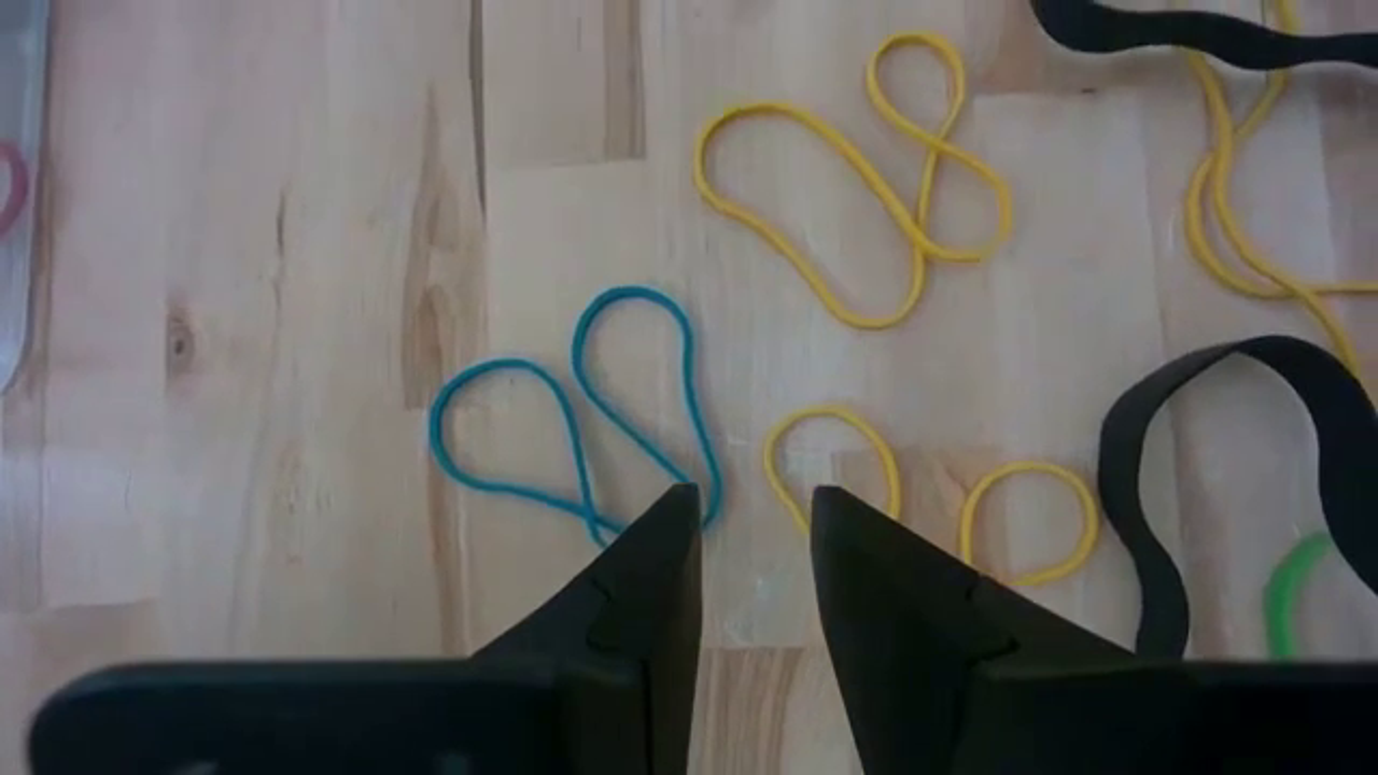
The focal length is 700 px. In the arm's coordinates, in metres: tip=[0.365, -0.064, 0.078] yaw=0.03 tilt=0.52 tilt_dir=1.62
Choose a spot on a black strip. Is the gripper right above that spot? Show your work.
Black strip: pixel (1327, 388)
Spot straight below the gripper: (739, 515)
Gap right in the picture ~ 0.147 m
Gap up in the picture ~ 0.031 m
Picture right, in the arm's axes = (cos(yaw), sin(yaw)) = (cos(0.03), sin(0.03)) = (1.000, 0.030)
Picture up, in the arm's axes = (-sin(yaw), cos(yaw)) = (-0.030, 1.000)
Move = gap right * picture right + gap up * picture up = 0.147 * (1.000, 0.030) + 0.031 * (-0.030, 1.000) = (0.146, 0.035) m
New position = tip + move = (0.365, -0.064) + (0.146, 0.035) = (0.511, -0.029) m
Length of the move = sqrt(0.146**2 + 0.035**2) = 0.150 m
Lined up (within 0.02 m)? 0.150 >= 0.02, so no
